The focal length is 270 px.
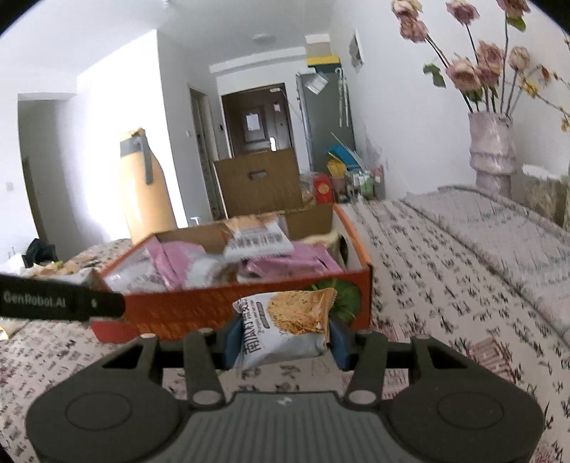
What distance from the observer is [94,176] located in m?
2.607

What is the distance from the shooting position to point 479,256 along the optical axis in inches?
12.29

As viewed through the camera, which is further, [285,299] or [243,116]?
[243,116]

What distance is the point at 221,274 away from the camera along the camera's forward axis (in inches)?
9.77

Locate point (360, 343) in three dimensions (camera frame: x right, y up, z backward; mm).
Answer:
(27, -32, -91)

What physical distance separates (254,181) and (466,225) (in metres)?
0.990

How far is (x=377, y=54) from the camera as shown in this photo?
4.321 feet

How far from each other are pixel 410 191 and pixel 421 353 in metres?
1.564

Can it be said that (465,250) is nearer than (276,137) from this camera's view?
Yes

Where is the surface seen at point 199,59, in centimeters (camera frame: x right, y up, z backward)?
(-140.4, 320.4, -323.7)

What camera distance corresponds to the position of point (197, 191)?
3261 millimetres

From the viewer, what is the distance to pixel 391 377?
7.07 inches

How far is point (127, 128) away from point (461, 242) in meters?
3.273

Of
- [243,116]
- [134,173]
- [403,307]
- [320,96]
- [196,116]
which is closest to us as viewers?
[403,307]

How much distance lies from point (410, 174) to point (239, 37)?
3338 millimetres

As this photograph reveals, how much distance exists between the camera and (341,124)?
9.042 ft

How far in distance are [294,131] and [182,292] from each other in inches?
187.82

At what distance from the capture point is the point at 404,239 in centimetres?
41.4

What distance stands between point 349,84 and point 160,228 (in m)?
2.693

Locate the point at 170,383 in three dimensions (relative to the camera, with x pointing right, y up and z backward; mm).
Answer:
(-105, -114, -205)

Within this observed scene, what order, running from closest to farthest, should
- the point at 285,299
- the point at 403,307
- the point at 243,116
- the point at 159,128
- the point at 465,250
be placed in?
1. the point at 285,299
2. the point at 403,307
3. the point at 465,250
4. the point at 159,128
5. the point at 243,116

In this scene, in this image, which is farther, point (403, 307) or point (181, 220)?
point (181, 220)

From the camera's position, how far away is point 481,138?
446mm
